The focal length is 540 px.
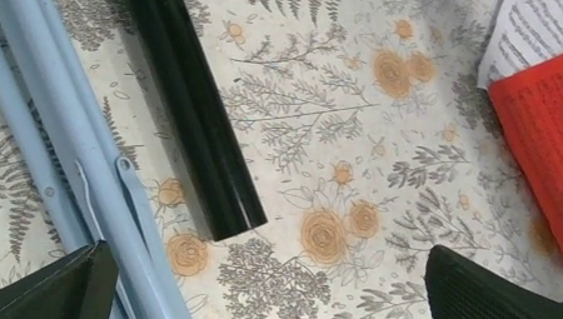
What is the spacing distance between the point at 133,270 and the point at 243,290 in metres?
0.099

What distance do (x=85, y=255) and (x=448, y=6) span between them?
0.510 meters

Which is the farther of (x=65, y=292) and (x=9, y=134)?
(x=9, y=134)

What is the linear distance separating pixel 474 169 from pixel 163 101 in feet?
1.002

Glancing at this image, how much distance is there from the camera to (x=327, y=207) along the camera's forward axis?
0.396 metres

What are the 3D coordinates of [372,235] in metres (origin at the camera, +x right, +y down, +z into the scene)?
(0.069, 0.059, 0.410)

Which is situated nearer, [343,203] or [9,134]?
[9,134]

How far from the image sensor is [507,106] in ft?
1.766

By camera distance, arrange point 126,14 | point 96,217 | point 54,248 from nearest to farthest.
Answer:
1. point 96,217
2. point 54,248
3. point 126,14

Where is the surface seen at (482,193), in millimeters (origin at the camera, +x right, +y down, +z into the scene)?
(184, 31, 494)

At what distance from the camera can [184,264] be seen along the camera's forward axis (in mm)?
325

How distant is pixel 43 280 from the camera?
0.357 ft

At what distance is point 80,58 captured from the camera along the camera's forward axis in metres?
0.330

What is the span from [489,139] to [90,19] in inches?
14.84

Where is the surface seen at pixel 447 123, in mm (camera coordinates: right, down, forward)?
(152, -33, 498)

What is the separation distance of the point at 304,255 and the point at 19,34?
0.222 meters

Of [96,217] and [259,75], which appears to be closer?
[96,217]

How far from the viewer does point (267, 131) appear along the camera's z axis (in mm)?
388

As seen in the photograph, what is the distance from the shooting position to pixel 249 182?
1.086ft

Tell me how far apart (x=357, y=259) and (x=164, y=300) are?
177mm

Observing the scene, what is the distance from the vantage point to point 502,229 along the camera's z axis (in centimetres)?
49.5

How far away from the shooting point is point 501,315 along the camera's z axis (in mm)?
98

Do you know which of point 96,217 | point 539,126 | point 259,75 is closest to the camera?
point 96,217
